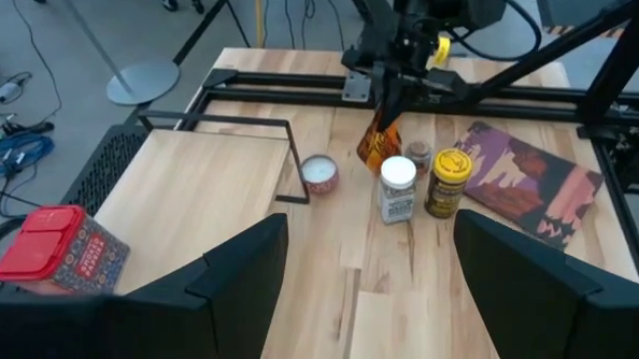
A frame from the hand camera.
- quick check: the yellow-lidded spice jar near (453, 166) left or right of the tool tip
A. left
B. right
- B.
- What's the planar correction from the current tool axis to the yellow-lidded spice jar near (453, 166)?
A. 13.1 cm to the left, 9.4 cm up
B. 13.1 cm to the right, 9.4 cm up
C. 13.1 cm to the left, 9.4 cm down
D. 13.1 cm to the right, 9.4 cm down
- D.
